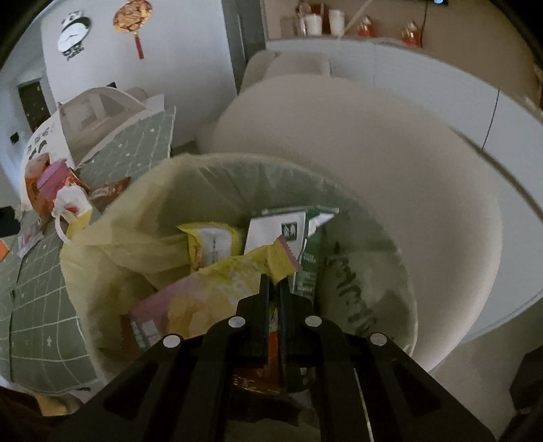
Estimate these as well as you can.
Q1. Report the depth value at the bin at 373,272. (Unit: centimeters) Just the number.
A1. 12.6

Q2. At what distance from the camera does the green-and-white carton at 299,238 appear? (Unit: centimeters) Just the number.
A2. 14.8

Q3. Which is the more faraway one, point 234,188 or point 387,211?
A3. point 234,188

Q4. In this picture, how far from the camera is point 305,150? (Unit: centimeters) Just the number.
A4. 18.5

